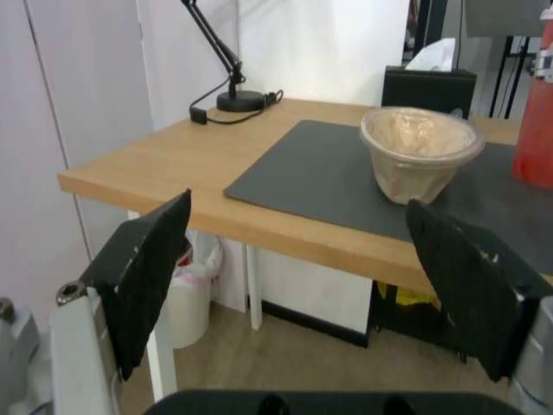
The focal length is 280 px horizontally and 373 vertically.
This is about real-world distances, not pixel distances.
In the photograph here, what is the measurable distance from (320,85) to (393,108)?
46.1 centimetres

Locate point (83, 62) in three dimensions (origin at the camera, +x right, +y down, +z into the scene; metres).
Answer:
(-0.594, -0.337, 0.852)

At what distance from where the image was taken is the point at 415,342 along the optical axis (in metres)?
1.20

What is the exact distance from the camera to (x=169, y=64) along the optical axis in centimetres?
105.0

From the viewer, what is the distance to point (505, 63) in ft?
7.65

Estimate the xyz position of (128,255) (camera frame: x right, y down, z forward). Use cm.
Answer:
(-4.6, 1.1, 8.6)

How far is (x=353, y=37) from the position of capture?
818 mm

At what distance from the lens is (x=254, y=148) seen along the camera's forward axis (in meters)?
0.55

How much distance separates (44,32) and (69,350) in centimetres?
97.3

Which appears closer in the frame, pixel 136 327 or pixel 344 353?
pixel 136 327

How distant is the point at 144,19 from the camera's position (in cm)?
102.4

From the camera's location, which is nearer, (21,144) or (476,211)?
(476,211)

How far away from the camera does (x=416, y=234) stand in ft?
0.40

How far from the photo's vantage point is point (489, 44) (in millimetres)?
2466

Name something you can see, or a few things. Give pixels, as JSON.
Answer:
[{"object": "beige paper bowl", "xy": [420, 150]}]

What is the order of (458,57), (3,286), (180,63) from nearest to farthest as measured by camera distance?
(3,286), (180,63), (458,57)

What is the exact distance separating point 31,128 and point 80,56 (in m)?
0.22

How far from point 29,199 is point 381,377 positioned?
4.096ft
